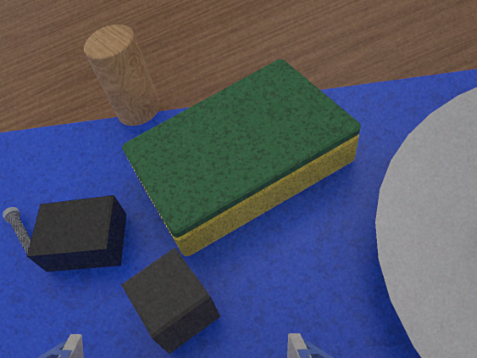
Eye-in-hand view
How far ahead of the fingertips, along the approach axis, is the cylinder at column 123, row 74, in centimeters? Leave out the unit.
9.8
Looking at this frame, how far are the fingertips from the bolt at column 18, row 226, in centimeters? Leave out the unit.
12.8
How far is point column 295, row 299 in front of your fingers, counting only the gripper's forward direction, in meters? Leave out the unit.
0.023
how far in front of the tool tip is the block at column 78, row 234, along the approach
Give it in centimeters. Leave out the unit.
4.8
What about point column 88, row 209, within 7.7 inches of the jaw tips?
Yes
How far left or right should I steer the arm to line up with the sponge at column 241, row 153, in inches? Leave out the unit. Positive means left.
-1.1
